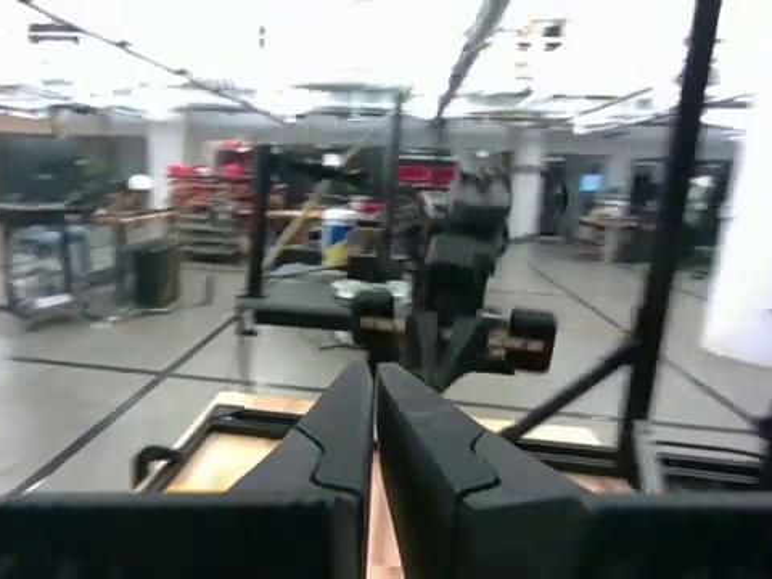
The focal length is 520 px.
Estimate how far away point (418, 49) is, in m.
4.453
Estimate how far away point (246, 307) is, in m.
1.413
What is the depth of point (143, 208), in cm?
477.2
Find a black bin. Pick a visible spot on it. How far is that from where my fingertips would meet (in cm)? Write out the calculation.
Where the fingertips would meet: pixel (374, 385), depth ≈ 11.0 cm
Black bin: pixel (155, 256), depth ≈ 443.0 cm
Ahead = object depth - fingertip depth = 443.0 - 11.0 = 432.0 cm
Right of the fingertips ≈ -146.8 cm
Down from the fingertips ≈ -34.4 cm
Total distance = sqrt(ahead^2 + right^2 + down^2) = sqrt(432.0^2 + (-146.8)^2 + (-34.4)^2) = 457.6 cm
